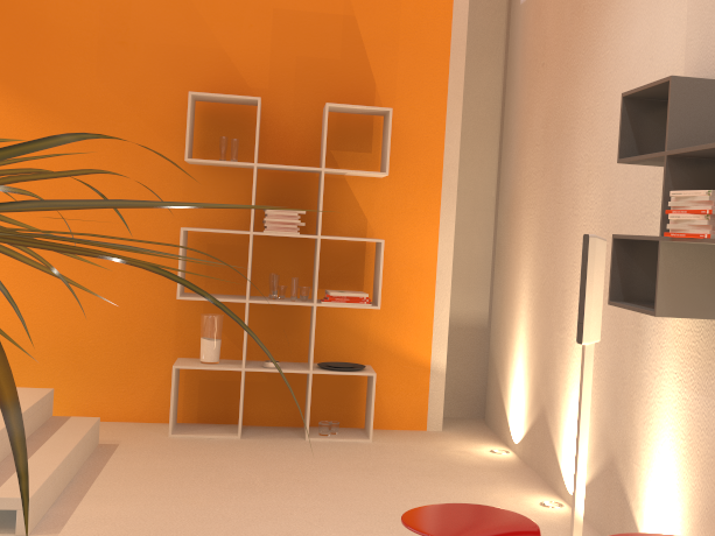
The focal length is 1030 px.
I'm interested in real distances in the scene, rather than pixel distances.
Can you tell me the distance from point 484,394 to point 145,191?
266 cm

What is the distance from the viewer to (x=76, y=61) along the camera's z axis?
251 inches

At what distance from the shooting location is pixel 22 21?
633 cm

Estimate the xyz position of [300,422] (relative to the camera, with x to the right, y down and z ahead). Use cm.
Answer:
(-35, 97, 658)

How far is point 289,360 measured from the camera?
6559 mm

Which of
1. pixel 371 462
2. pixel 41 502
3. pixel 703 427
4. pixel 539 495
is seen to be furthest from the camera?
pixel 371 462

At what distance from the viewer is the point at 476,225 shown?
7.12m

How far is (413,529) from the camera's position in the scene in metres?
2.93

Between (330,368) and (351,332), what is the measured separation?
1.42 ft

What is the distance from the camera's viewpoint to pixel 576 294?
16.5 ft

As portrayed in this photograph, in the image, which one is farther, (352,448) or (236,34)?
(236,34)

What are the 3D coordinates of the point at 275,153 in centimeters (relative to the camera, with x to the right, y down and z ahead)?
(-50, -72, 649)

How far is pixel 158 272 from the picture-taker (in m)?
1.26

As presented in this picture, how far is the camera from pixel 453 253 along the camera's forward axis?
21.7 ft

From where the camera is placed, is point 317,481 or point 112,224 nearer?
point 317,481

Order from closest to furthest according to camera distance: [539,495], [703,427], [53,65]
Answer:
[703,427] → [539,495] → [53,65]

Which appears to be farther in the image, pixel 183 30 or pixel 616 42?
pixel 183 30

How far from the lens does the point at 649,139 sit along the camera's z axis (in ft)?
12.3

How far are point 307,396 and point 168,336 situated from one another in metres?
0.94

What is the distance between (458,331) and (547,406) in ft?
5.73

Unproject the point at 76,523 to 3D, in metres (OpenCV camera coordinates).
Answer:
(-1.14, 1.05, 4.38)

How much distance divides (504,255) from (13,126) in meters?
3.11

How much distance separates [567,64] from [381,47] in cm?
149
